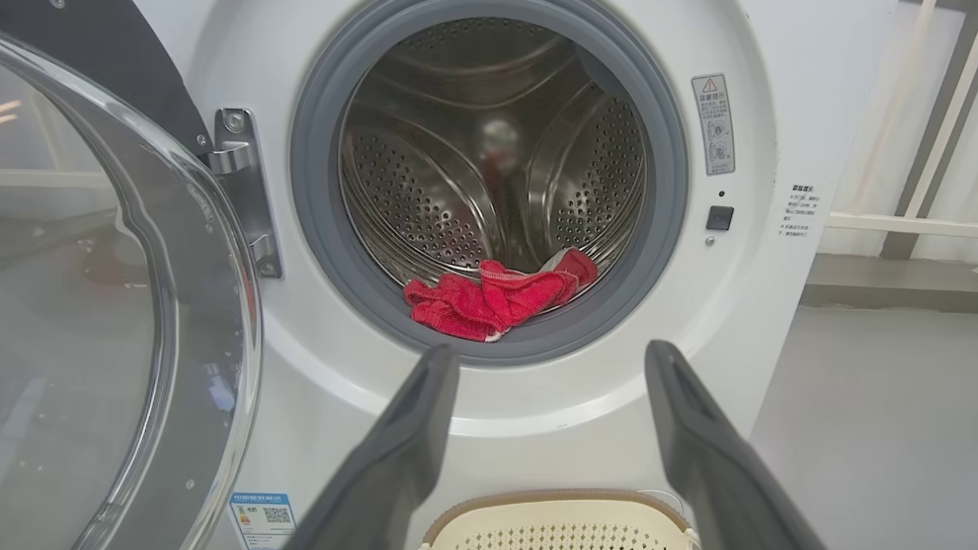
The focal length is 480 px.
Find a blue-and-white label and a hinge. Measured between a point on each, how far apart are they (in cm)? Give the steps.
Blue-and-white label: pixel (262, 514), depth ≈ 53.0 cm
Hinge: pixel (236, 167), depth ≈ 35.6 cm
Difference in the image plane ≈ 35.9 cm
Depth difference = 53.0 - 35.6 = 17.4 cm
Straight-line distance = √(difference in the image plane² + depth difference²) = √(35.9² + 17.4²) = 39.9 cm
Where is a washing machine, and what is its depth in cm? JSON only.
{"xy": [324, 164], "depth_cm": 38.4}
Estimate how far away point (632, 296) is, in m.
0.464
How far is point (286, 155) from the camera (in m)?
0.379
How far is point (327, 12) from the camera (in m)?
0.334
